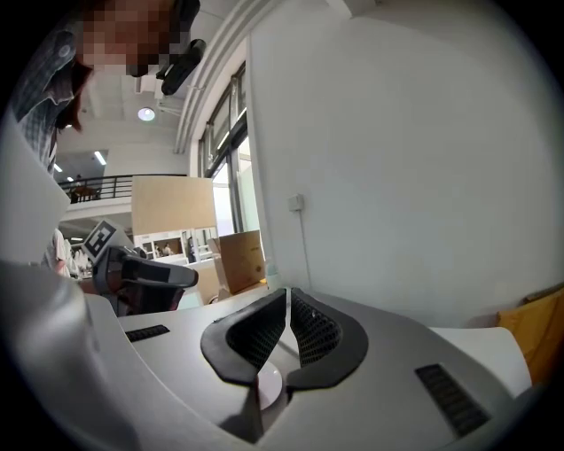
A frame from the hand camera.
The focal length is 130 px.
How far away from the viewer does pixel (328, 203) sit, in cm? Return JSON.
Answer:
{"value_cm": 59.9}
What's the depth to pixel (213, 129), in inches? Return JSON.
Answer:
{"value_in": 119.6}
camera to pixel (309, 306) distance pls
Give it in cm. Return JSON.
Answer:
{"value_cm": 8.0}
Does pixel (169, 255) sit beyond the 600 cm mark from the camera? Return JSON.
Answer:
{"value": false}
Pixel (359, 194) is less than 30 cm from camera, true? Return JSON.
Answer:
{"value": false}
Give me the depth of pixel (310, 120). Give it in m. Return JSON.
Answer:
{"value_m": 0.598}
